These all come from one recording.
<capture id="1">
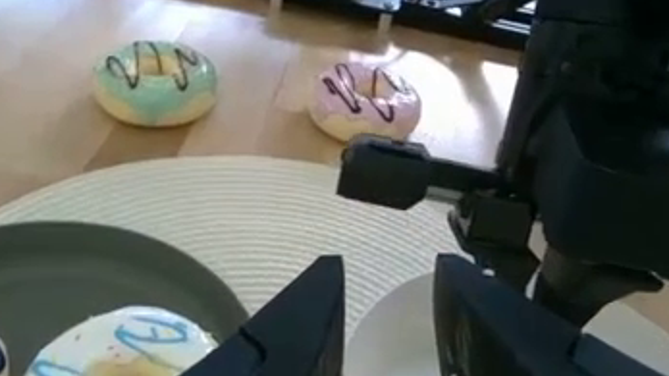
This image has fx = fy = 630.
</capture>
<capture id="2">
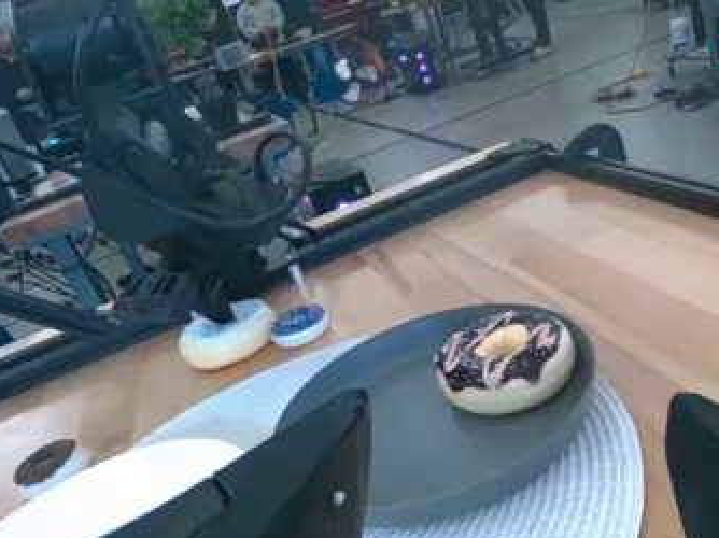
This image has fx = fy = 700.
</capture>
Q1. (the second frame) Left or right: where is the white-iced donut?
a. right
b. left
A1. a

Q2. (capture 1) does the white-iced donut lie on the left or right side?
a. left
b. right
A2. a

